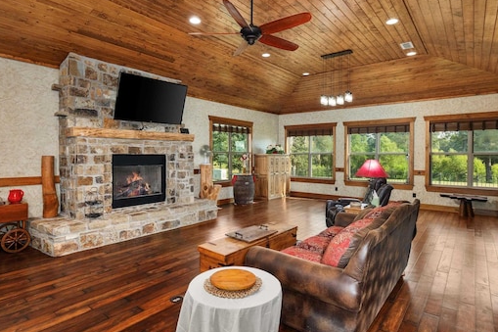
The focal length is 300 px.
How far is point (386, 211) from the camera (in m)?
2.81
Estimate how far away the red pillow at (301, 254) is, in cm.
288.1
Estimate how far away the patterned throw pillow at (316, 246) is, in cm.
323.2
